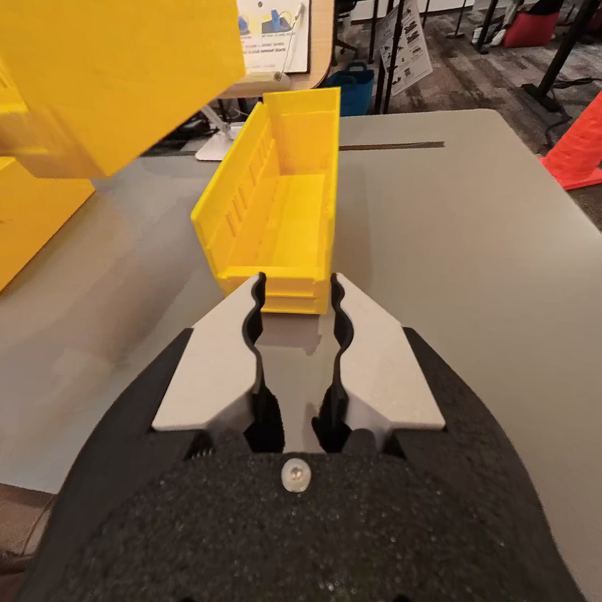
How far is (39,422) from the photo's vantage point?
234 millimetres

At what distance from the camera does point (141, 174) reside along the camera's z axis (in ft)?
1.705

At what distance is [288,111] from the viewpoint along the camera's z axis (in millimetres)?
361

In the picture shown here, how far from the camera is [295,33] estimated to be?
0.368m

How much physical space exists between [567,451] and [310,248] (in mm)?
296

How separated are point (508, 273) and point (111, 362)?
1.466ft

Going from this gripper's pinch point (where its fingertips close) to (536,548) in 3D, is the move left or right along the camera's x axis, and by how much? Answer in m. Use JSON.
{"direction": "right", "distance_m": 0.041}

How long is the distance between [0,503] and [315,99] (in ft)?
1.762

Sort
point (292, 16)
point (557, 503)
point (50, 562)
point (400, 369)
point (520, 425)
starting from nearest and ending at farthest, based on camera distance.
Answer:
point (50, 562) < point (400, 369) < point (557, 503) < point (520, 425) < point (292, 16)

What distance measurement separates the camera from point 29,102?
0.137 meters

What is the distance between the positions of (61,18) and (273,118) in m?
0.273

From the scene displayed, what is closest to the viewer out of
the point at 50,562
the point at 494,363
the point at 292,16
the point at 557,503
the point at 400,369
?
the point at 50,562

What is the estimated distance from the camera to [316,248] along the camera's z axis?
329 millimetres

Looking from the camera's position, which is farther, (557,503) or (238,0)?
(238,0)

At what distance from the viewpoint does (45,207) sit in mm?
398

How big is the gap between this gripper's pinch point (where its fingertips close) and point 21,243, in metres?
0.463

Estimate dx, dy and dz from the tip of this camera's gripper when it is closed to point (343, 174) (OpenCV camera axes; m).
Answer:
(0.076, -0.210, 0.298)

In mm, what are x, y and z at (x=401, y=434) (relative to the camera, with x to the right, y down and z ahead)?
(24, 32, 60)

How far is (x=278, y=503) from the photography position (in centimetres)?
4.6

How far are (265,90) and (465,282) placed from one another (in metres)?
0.409

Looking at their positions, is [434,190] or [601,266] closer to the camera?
[601,266]

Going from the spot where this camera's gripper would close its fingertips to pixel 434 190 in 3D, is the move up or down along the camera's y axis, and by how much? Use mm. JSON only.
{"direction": "up", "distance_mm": 158}

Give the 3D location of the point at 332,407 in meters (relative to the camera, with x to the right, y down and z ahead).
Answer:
(0.027, 0.092, 0.218)

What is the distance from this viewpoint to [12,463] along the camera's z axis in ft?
0.707

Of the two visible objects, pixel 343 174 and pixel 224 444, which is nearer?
pixel 224 444

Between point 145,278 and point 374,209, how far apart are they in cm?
33.8

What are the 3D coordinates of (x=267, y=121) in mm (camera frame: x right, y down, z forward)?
(-48, -259, 365)
